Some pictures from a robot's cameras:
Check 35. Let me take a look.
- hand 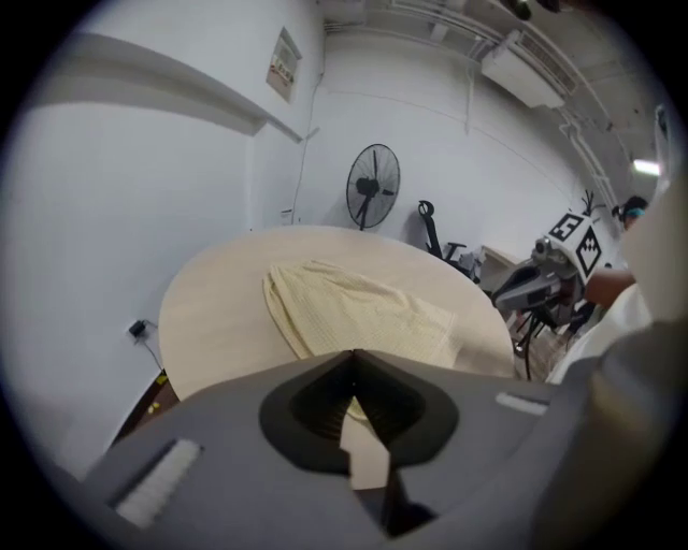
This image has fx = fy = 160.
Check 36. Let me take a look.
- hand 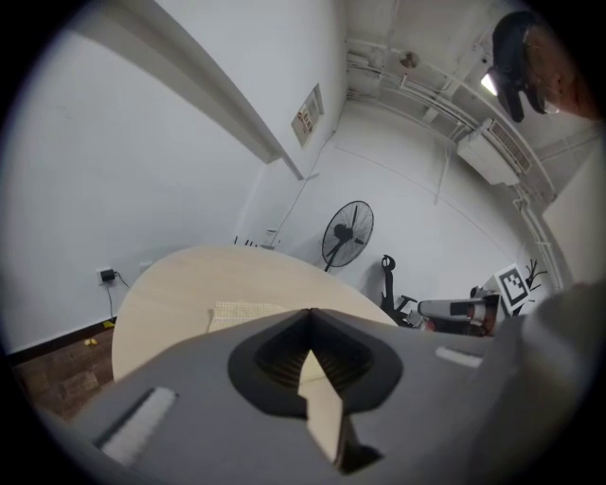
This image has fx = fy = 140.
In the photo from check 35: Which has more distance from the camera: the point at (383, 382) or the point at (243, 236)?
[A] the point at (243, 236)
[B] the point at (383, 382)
A
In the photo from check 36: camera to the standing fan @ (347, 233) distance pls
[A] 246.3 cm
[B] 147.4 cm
B
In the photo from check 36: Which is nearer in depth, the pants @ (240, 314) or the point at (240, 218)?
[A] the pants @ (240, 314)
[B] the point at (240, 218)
A
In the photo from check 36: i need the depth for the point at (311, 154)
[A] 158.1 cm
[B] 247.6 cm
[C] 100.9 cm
A
